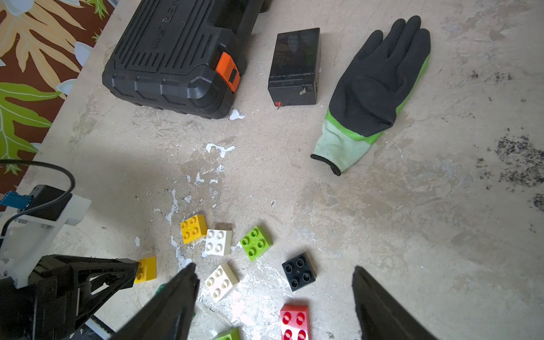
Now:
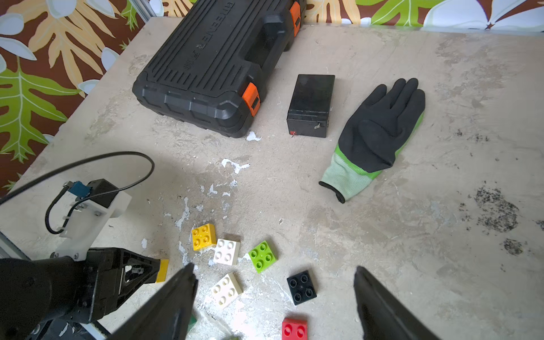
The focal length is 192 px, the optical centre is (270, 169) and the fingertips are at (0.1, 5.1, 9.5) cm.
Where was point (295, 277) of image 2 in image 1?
[291, 262]
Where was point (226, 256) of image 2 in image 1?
[217, 247]
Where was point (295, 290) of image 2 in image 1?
[291, 275]
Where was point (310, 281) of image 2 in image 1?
[308, 264]
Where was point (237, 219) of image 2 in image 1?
[227, 206]
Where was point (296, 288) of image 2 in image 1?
[292, 273]
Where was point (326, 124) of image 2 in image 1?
[313, 88]
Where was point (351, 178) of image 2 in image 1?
[346, 146]
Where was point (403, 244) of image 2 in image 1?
[410, 214]
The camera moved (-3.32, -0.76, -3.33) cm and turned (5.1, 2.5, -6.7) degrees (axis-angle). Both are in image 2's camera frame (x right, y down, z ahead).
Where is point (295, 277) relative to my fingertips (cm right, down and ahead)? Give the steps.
Match in image 1: (291, 262)
Lens distortion: small
Without the rotation = (291, 262) rotated by (-5.1, -2.5, 6.7) degrees = (271, 285)
Shift in x = 271 − 295 = -24 px
Pixels from centre = 271 − 270 = 1 px
Depth = (focal length × move right − pixels from centre × move ahead) / shift = (192 × (-3.32) − 1 × (-3.33)) / (-24) = (-637.44 − (-3.33)) / (-24) = -634.11 / (-24) = 26.4 cm
Right of the camera ≈ 3.5 cm
Down from the camera ≈ 13.9 cm
Offset = (right, down, depth) − fingertips = (3.5, 13.9, 26.4) − (0.1, 5.1, 9.5) = (3.4, 8.8, 16.9) cm
If I closed now, would that point be between the fingertips? no
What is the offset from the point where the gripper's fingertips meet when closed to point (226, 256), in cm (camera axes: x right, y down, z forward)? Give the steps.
Match in image 1: (217, 247)
Lens distortion: small
Without the rotation = (217, 247) rotated by (-5.1, -2.5, 6.7) degrees = (195, 261)
Shift in x = 195 − 226 = -31 px
Pixels from centre = 195 − 270 = -75 px
Depth = (focal length × move right − pixels from centre × move ahead) / shift = (192 × (-3.32) − (-75) × (-3.33)) / (-31) = (-637.44 − 249.75) / (-31) = -887.19 / (-31) = 28.6 cm
Right of the camera ≈ -6.5 cm
Down from the camera ≈ 12.2 cm
Offset = (right, down, depth) − fingertips = (-6.5, 12.2, 28.6) − (0.1, 5.1, 9.5) = (-6.6, 7.1, 19.1) cm
If I closed now, would that point be between the fingertips? no
